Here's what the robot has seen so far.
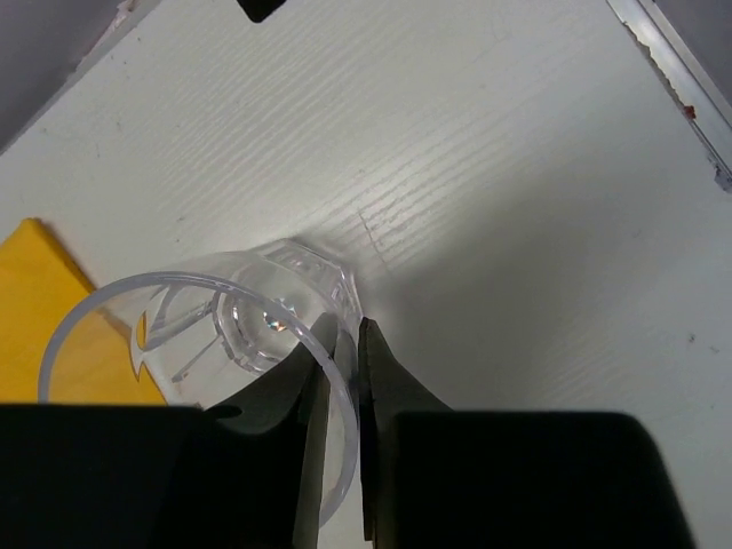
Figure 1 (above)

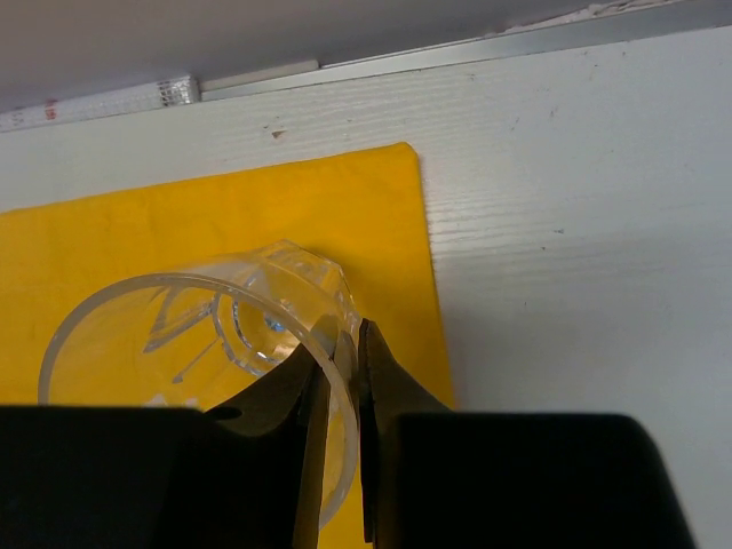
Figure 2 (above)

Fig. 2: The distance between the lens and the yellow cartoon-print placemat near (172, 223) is 231 mm.
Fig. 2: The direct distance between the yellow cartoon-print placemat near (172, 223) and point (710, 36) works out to 263 mm.
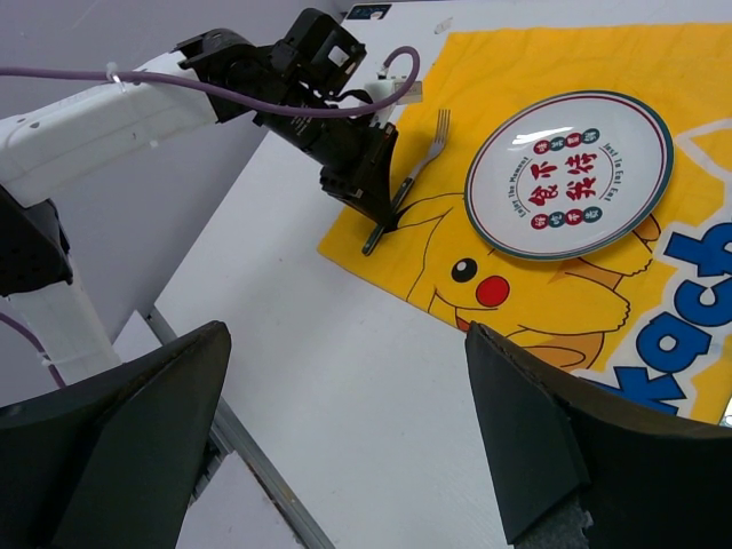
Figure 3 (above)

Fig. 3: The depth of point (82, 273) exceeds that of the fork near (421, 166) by 196 mm.
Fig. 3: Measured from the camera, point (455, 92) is 612 mm away.
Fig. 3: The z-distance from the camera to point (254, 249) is 734 mm.
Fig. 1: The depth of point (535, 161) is 178 mm.
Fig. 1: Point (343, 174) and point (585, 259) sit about 105 mm from each other.
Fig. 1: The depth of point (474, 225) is 185 mm.
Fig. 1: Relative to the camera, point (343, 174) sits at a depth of 191 mm.
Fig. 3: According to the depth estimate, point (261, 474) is 545 mm from the camera.
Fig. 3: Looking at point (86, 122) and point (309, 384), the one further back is point (309, 384).
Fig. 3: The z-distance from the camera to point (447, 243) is 522 mm.
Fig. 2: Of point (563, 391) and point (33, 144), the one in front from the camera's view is point (563, 391).
